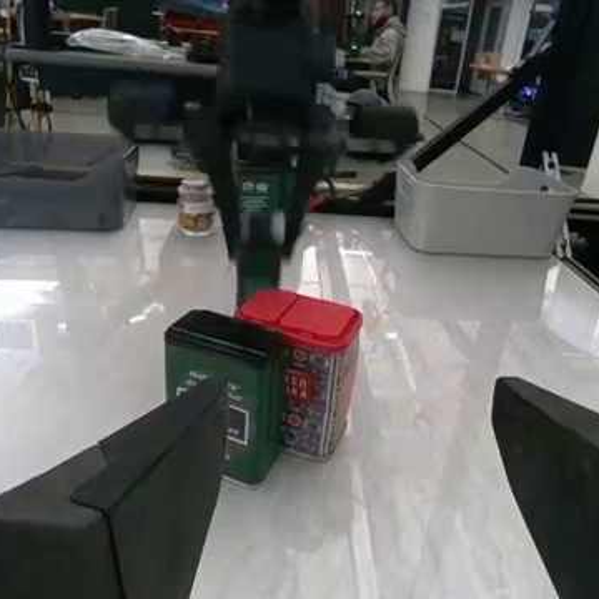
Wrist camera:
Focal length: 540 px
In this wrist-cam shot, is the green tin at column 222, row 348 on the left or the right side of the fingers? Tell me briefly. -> Left, judging by the image.
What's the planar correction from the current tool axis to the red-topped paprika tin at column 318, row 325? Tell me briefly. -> Move 0.8 centimeters left and 5.3 centimeters down.
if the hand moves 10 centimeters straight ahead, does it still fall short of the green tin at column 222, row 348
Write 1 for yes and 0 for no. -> 1
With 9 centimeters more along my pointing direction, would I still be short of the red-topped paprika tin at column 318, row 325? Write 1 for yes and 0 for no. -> 1
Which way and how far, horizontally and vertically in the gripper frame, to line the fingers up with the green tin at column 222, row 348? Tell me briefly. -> The gripper should go 5.5 centimeters left and 5.4 centimeters down.
